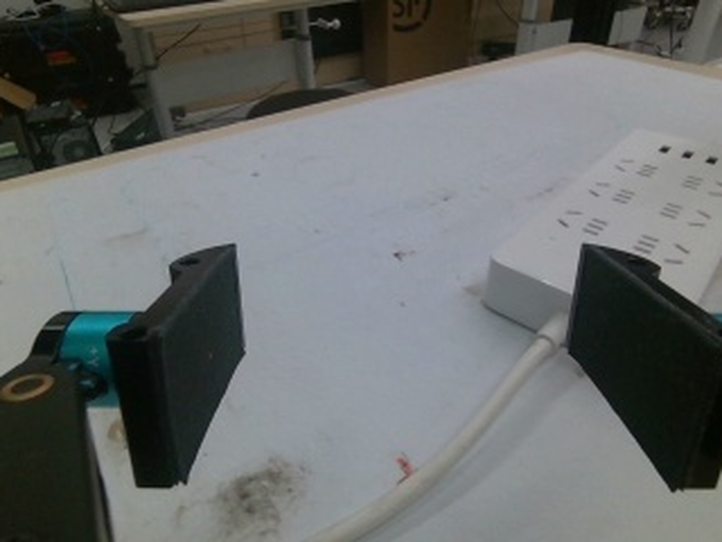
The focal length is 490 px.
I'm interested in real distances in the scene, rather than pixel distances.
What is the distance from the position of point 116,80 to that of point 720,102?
2580 mm

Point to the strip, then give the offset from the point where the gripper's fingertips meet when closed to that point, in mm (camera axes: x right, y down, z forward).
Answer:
(635, 222), offset (133, -33, 141)

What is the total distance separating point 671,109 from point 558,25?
2.051 m

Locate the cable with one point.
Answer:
[472, 430]

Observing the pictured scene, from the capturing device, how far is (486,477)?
17.8cm

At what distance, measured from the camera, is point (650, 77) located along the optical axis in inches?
21.44

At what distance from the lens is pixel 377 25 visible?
251.1cm

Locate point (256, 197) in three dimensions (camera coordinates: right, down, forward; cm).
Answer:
(-7.5, -5.3, 35.3)

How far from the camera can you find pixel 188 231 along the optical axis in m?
0.321

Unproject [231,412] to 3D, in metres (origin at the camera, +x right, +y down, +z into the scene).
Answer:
(-0.054, 0.059, 0.205)

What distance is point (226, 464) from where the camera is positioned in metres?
0.187

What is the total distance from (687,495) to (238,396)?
0.175 meters

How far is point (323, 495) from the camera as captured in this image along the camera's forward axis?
175mm

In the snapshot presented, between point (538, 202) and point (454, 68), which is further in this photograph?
point (454, 68)

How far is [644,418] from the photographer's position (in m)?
0.084

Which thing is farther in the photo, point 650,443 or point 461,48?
point 461,48

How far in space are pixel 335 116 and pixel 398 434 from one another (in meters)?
0.360

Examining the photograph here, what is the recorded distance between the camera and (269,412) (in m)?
0.205

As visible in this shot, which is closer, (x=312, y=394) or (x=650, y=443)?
(x=650, y=443)
